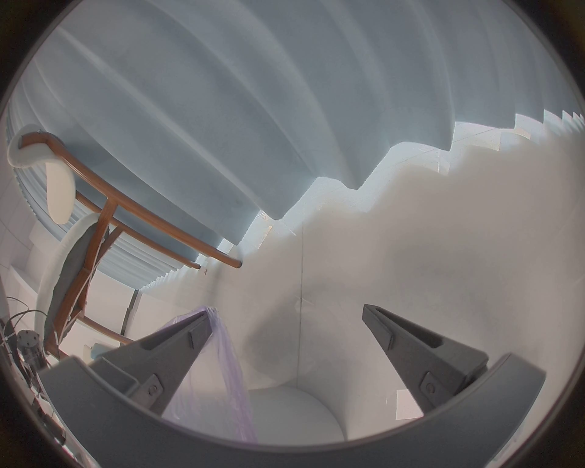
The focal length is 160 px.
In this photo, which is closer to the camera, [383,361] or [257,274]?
[383,361]

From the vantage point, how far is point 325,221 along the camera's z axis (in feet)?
1.168

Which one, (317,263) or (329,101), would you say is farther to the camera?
(317,263)

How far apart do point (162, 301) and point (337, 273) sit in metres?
1.166

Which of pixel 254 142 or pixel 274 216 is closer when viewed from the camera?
pixel 254 142

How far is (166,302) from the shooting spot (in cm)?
77.2

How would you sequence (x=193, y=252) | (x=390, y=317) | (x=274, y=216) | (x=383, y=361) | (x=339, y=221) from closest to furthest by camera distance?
(x=390, y=317) → (x=383, y=361) → (x=339, y=221) → (x=274, y=216) → (x=193, y=252)

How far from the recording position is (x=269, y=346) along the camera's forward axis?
26.9 centimetres

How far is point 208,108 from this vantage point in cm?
21.4

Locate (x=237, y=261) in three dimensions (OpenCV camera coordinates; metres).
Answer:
(-0.164, 0.077, 0.460)

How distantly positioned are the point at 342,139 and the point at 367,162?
0.083m

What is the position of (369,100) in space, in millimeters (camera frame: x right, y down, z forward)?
(142, -245, 213)

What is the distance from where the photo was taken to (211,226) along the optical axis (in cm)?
42.0

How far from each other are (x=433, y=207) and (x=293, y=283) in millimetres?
301

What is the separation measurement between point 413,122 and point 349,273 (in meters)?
0.325

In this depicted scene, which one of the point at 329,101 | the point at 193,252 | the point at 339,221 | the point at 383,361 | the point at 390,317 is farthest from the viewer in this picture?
the point at 193,252

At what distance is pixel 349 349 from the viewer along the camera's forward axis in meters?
0.191

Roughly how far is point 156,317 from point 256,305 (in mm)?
1012

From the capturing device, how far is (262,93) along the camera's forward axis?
230mm

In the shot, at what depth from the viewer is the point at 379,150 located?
0.274 m

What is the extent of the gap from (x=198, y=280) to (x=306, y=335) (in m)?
0.571

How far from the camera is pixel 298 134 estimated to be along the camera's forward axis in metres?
0.286

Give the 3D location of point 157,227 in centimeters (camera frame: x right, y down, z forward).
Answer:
(-32.0, -2.0, 30.9)
